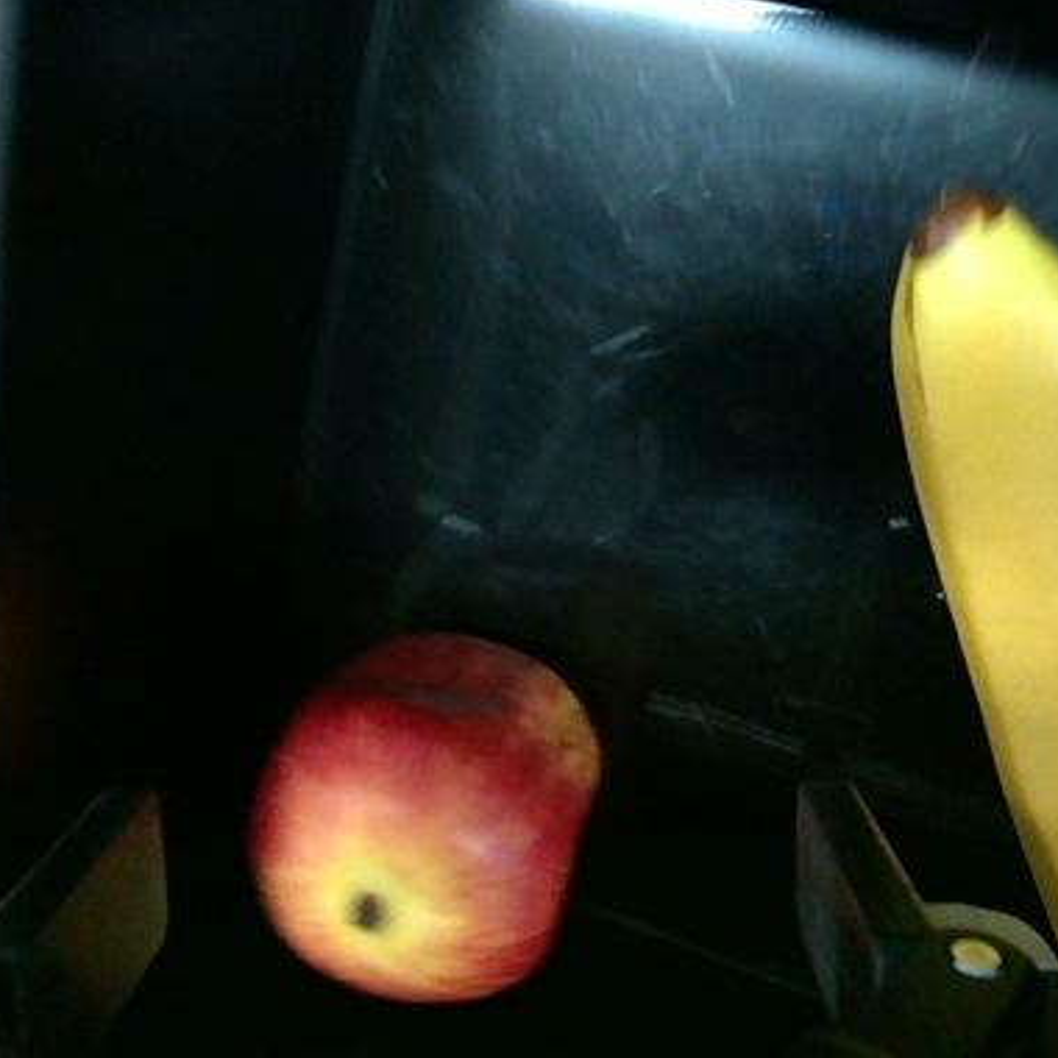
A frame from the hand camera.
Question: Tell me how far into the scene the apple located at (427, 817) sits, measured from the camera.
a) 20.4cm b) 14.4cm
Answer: a

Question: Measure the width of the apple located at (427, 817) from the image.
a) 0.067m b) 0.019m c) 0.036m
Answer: a

